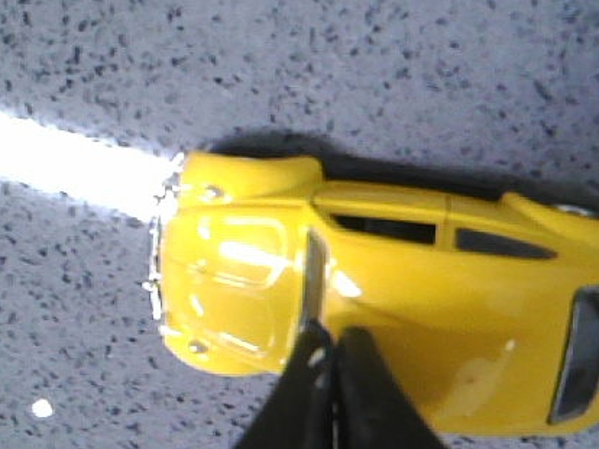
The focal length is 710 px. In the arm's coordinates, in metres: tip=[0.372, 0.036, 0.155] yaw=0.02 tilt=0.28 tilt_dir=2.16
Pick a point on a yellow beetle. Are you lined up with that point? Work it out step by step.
Yellow beetle: pixel (421, 310)
Spot straight below the gripper: (372, 301)
Offset right in the image: about 0.013 m
Offset up in the image: about 0.010 m
Image right, in the arm's axes = (cos(yaw), sin(yaw)) = (cos(0.02), sin(0.02)) = (1.000, 0.020)
Image up, in the arm's axes = (-sin(yaw), cos(yaw)) = (-0.020, 1.000)
Move = offset right * image right + offset up * image up = 0.013 * (1.000, 0.020) + 0.010 * (-0.020, 1.000) = (0.013, 0.010) m
Goal = tip + move = (0.372, 0.036) + (0.013, 0.010) = (0.385, 0.046) m
Distance to move = sqrt(0.013^2 + 0.010^2) = 0.016 m
Lined up (within 0.02 m)? 0.016 < 0.02, so yes
